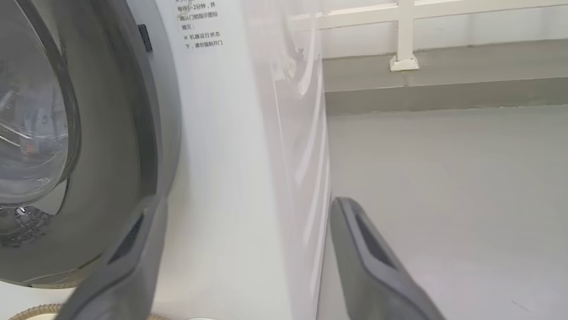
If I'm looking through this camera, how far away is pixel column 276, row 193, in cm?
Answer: 35.3
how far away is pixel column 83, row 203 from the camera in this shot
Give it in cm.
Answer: 34.8
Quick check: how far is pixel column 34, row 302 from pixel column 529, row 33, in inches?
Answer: 48.3
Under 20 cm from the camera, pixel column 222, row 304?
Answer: no
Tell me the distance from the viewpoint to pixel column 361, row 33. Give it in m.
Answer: 1.094
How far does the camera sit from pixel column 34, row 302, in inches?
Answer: 20.5
